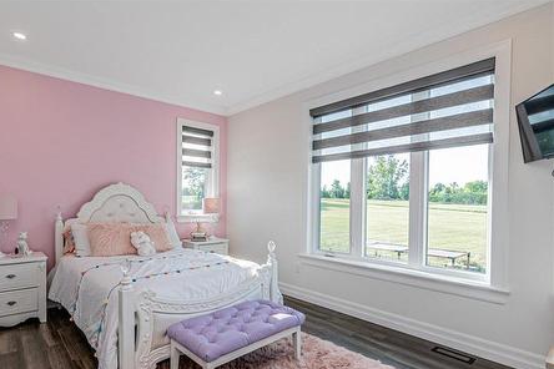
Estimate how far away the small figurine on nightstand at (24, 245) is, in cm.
315.9
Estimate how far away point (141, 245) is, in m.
3.402
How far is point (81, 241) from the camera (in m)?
3.360
